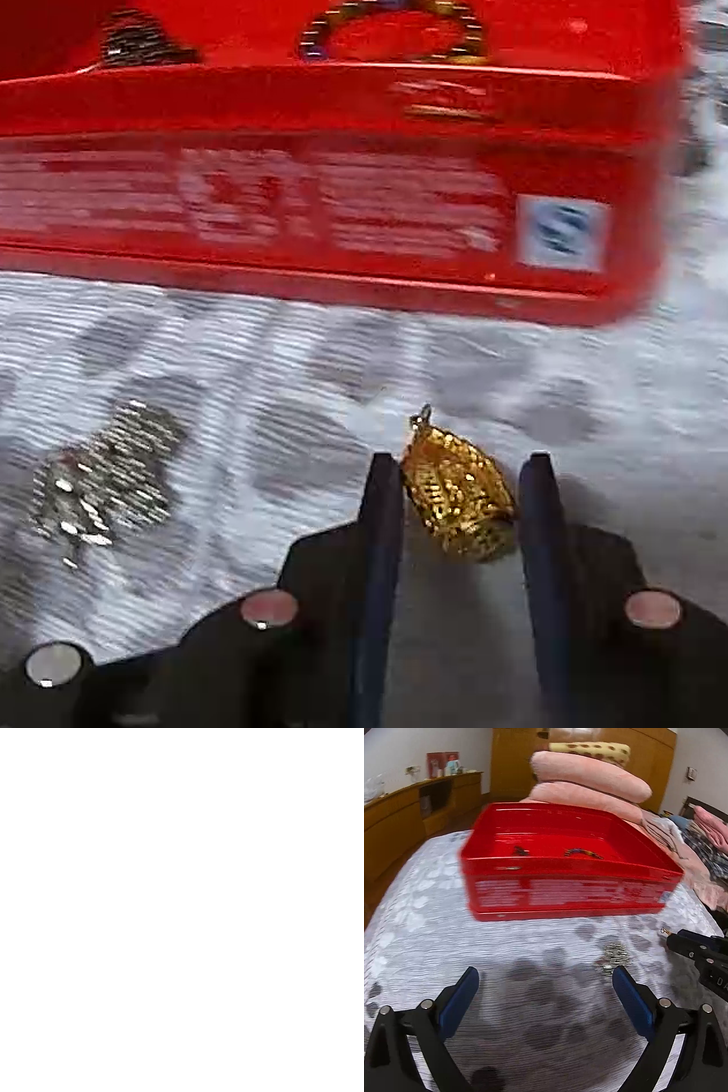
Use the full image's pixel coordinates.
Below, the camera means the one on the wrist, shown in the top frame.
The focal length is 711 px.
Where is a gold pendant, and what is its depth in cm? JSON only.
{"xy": [458, 500], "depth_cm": 12.2}
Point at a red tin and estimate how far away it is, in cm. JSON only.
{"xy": [274, 212], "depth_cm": 14.7}
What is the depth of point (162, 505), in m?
0.138
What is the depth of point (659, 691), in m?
0.065
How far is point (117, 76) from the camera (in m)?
0.122
